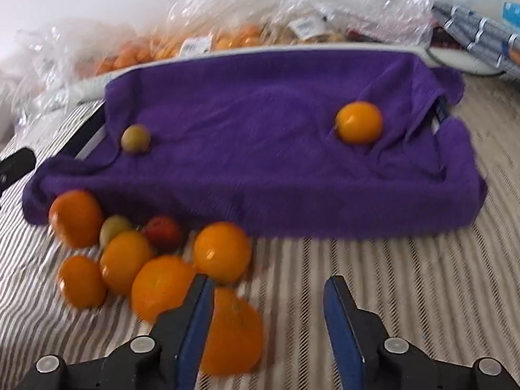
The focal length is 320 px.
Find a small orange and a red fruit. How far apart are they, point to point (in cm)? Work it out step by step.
Small orange: pixel (359, 122), depth: about 22.4 cm
Red fruit: pixel (164, 233), depth: about 19.4 cm
Offset across the image: about 15.1 cm
Depth offset = 22.4 - 19.4 = 3.0 cm
Straight-line distance = sqrt(offset across the image^2 + depth offset^2) = sqrt(15.1^2 + 3.0^2) = 15.4 cm
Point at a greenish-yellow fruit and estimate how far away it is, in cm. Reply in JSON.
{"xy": [135, 139], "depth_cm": 26.6}
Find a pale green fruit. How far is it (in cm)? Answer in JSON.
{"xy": [114, 228], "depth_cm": 19.6}
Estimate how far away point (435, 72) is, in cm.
28.0
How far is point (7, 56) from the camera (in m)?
0.505
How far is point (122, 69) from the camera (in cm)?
38.2
